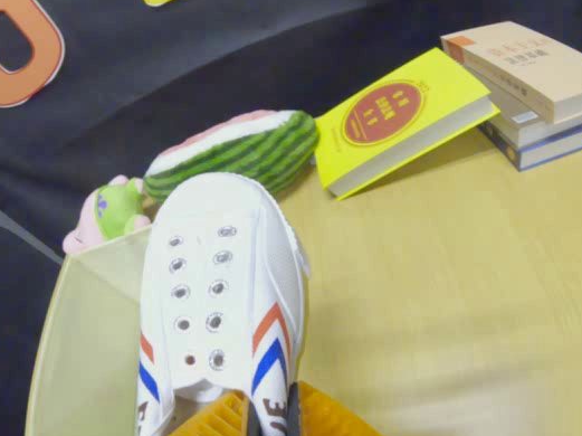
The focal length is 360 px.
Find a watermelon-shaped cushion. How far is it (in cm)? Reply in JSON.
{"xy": [261, 144], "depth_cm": 48.8}
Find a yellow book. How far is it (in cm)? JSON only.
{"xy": [425, 103], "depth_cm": 42.2}
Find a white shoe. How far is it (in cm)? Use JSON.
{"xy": [227, 265], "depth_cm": 15.8}
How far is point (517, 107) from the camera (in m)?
0.36
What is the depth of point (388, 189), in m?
0.50
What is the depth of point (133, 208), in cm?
62.1
